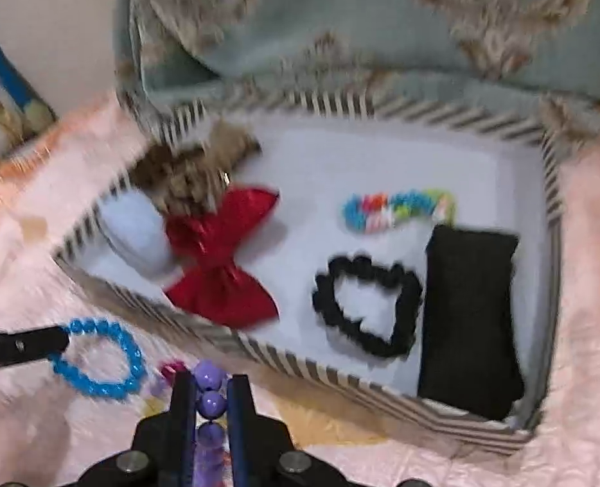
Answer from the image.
(1) Distance of the spot at 333,432 from the lens? In m, please. Round it.
Solution: 0.17 m
(2) How far is the spot at 8,115 beyond the spot at 442,122 as seen from the camera? In m, please. Round it.
Solution: 0.34 m
(3) Could you check which is nearer to the camera, the spot at 425,433 or the spot at 101,197?
Solution: The spot at 425,433
(4) How long would a straight line from the spot at 333,432 to the spot at 442,122 be? In m, please. Round it.
Solution: 0.24 m
